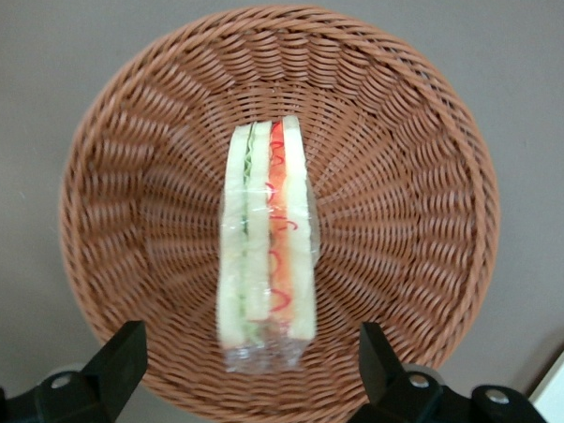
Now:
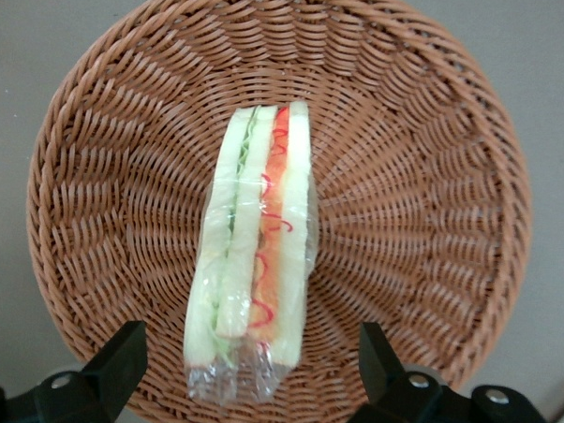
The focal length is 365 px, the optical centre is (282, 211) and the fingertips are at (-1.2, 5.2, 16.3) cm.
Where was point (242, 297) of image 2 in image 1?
[263, 287]
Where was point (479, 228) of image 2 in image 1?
[456, 210]
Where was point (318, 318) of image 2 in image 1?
[325, 304]
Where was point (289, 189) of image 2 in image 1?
[291, 193]
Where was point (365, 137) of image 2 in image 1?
[351, 140]
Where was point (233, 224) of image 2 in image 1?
[247, 228]
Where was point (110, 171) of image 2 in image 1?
[127, 192]
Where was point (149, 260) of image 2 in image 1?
[169, 268]
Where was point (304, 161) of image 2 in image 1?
[301, 168]
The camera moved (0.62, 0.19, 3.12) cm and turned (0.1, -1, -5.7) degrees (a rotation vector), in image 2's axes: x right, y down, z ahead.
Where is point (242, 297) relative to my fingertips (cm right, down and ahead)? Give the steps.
Same point in image 1: (263, 287)
Lens distortion: small
With the camera's turn undone = (263, 287) rotated by (-0.1, 1, 5.7) degrees = (262, 286)
Parallax in x = 262 − 242 = 20 px
Pixels from centre = 262 − 282 = -20 px
Depth = (focal length × move right − pixels from centre × move ahead) ÷ parallax = (365 × 0.62 − (-20) × 3.12) ÷ 20 = (226.3 − (-62.4)) ÷ 20 = 288.7 ÷ 20 = 14.4 cm
Right of the camera = (x − centre x) × depth ÷ focal length = (242 − 282) × 14.4 ÷ 365 = -1.6 cm
Down from the camera = (y − centre y) × depth ÷ focal length = (297 − 211) × 14.4 ÷ 365 = 3.4 cm
From the fingertips = (right, down, depth) − fingertips = (-1.6, 3.4, 14.4) − (-1.2, 5.2, 16.3) = (-0.4, -1.8, -1.9) cm
Between the fingers? no
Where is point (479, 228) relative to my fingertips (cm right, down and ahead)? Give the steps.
Same point in image 1: (456, 210)
Lens distortion: small
With the camera's turn undone = (456, 210) rotated by (-0.1, 1, 5.7) degrees = (463, 228)
Parallax in x = 463 − 479 = -16 px
Pixels from centre = 463 − 282 = 181 px
Depth = (focal length × move right − pixels from centre × move ahead) ÷ parallax = (365 × 0.62 − 181 × 3.12) ÷ (-16) = (226.3 − 564.72) ÷ (-16) = -338.42 ÷ (-16) = 21.2 cm
Right of the camera = (x − centre x) × depth ÷ focal length = (479 − 282) × 21.2 ÷ 365 = 11.4 cm
Down from the camera = (y − centre y) × depth ÷ focal length = (228 − 211) × 21.2 ÷ 365 = 1.0 cm
From the fingertips = (right, down, depth) − fingertips = (11.4, 1.0, 21.2) − (-1.2, 5.2, 16.3) = (12.6, -4.2, 4.9) cm
Between the fingers? no
